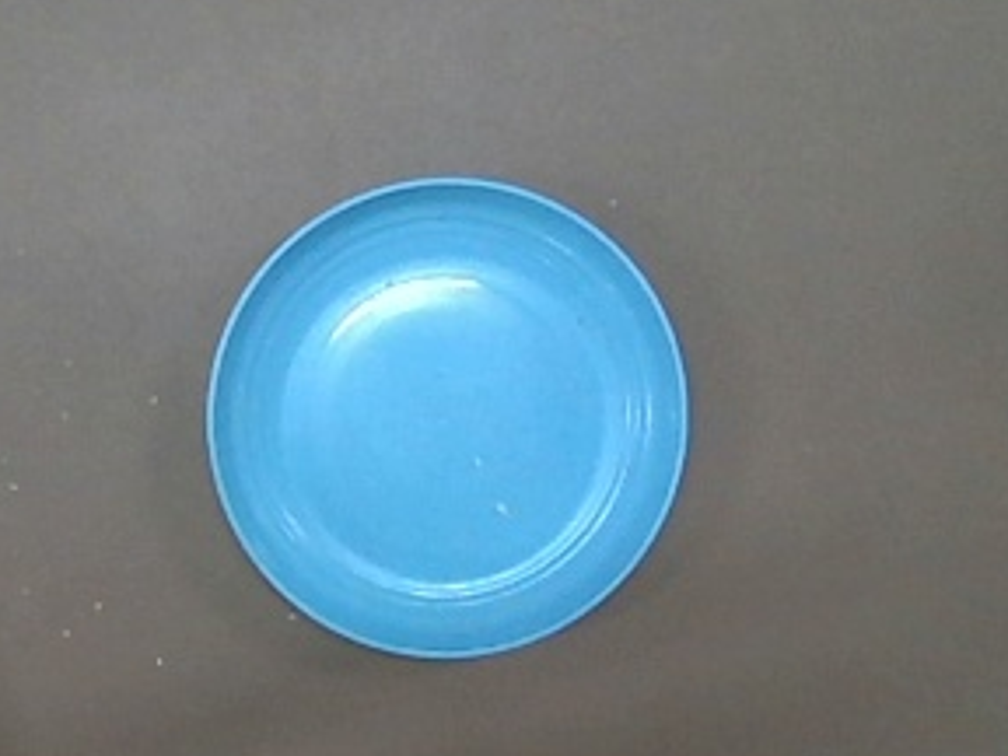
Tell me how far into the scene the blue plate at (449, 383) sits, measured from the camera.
0.577 meters
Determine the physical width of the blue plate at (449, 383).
0.198 meters
